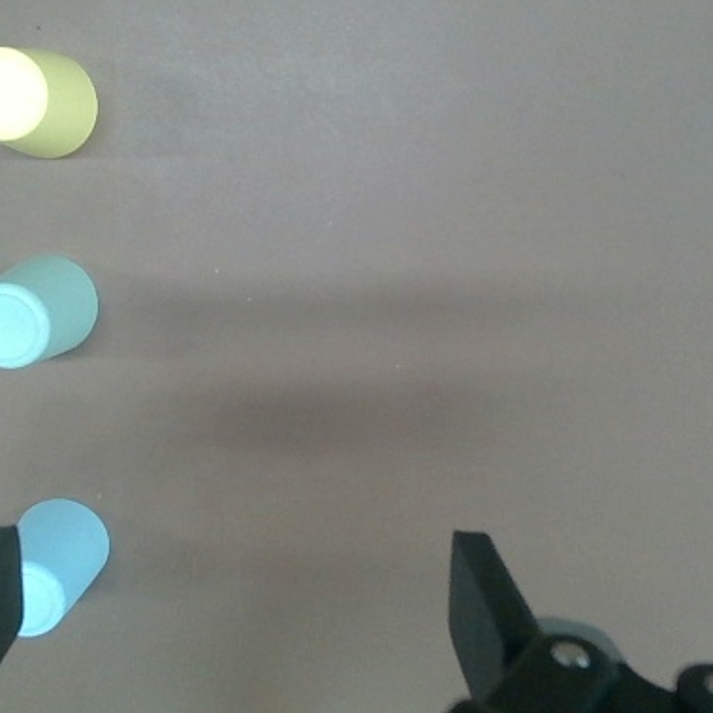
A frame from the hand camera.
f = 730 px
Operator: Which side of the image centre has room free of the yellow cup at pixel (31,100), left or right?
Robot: right
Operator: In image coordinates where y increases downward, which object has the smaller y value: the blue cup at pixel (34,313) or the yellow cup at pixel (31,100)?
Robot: the yellow cup
